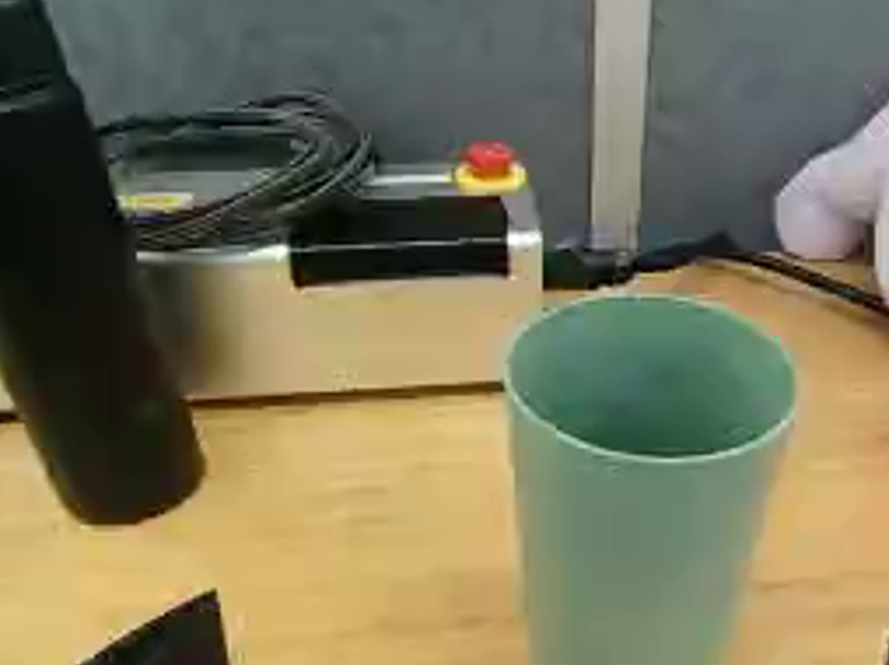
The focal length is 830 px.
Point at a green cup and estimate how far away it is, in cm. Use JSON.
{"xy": [649, 407], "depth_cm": 30.4}
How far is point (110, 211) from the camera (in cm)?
37.2
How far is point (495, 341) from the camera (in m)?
0.514
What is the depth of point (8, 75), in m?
0.323
